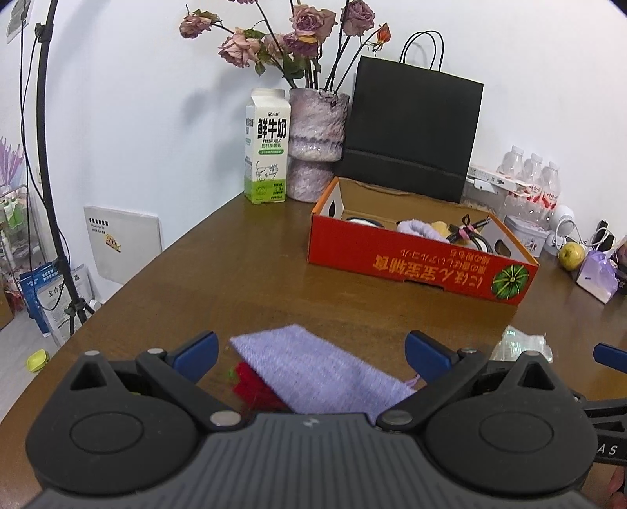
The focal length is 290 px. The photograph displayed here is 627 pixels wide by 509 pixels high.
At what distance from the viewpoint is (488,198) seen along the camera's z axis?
20.99 inches

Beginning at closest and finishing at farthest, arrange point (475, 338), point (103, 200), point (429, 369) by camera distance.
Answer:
point (429, 369)
point (475, 338)
point (103, 200)

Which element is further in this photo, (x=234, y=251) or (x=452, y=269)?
(x=234, y=251)

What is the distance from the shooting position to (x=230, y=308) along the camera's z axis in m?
0.295

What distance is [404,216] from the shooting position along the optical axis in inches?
21.72

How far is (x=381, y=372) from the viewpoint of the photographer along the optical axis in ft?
0.747

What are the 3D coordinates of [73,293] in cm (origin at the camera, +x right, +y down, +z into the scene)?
(-61.5, 8.4, 56.5)

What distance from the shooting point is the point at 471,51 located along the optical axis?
0.469 metres

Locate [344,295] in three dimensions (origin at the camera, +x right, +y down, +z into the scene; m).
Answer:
(0.037, 0.040, 0.339)

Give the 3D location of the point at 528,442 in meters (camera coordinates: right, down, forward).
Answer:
(0.046, 0.039, 0.040)

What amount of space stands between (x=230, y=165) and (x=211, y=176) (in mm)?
68

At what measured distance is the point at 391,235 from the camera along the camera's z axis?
343 mm

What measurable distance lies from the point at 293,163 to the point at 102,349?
49.8 centimetres

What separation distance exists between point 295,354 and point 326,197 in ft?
0.910

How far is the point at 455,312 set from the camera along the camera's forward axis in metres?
0.329

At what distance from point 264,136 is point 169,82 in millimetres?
420

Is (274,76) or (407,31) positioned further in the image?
(274,76)

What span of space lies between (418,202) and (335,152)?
0.191 m

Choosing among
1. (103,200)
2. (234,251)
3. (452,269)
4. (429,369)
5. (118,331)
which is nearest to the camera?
(429,369)

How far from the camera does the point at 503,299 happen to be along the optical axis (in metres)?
0.350

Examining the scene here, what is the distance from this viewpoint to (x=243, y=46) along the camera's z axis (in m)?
0.375

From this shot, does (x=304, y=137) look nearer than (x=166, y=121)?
Yes

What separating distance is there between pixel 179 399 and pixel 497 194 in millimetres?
641
